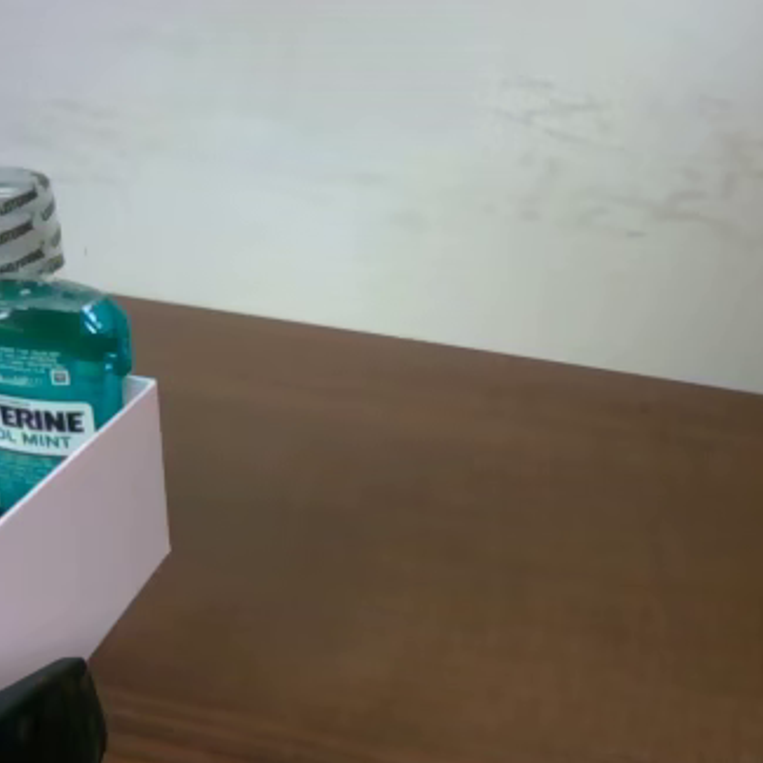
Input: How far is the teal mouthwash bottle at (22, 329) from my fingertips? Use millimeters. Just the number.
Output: 253
